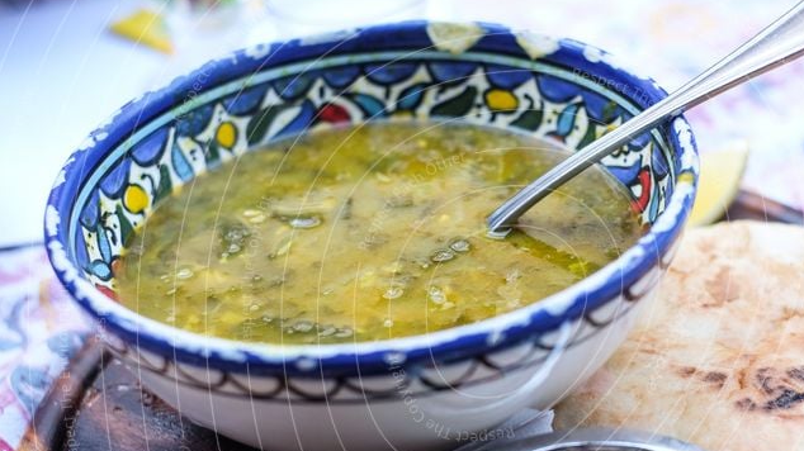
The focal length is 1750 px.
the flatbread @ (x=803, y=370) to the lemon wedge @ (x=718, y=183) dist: 103 millimetres
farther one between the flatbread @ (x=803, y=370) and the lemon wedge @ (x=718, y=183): the lemon wedge
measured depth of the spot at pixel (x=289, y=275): 420 millimetres
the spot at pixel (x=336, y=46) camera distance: 475 millimetres
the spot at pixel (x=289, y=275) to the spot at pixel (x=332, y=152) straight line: 66 millimetres
